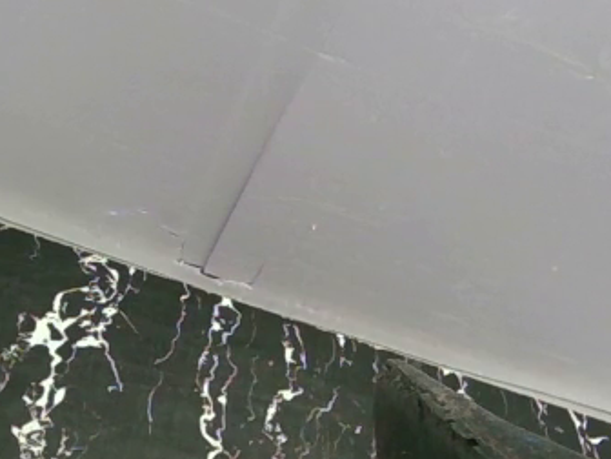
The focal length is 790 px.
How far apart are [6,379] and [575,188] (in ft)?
1.402

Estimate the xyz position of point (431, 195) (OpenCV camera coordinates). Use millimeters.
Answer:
(90, -24, 605)

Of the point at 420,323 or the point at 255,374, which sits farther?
the point at 420,323

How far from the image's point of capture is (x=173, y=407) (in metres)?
0.569

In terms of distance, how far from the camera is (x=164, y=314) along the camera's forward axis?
624 mm

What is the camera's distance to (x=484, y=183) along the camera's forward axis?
59.4 cm

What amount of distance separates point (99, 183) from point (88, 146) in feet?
0.116

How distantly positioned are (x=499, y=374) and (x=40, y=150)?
1.457 ft

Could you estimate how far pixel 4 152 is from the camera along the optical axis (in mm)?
590

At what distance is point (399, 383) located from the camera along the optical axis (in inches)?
5.34

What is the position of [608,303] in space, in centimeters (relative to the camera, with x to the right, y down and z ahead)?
(24.2, 6.1, 67.7)

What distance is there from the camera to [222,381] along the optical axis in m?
0.603

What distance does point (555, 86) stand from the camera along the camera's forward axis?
0.540 metres

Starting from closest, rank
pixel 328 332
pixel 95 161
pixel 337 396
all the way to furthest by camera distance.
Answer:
pixel 95 161
pixel 337 396
pixel 328 332

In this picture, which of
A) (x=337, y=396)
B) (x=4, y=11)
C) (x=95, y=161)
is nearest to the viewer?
(x=4, y=11)

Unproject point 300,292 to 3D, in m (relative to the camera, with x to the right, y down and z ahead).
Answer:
(-0.006, 0.054, 0.681)

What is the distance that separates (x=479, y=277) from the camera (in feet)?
2.171

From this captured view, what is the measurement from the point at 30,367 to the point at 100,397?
0.056m

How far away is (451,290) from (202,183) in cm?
22.7

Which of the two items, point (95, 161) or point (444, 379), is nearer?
point (95, 161)

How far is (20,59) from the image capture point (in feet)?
1.759

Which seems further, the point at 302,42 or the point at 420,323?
the point at 420,323

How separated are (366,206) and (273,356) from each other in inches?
5.58
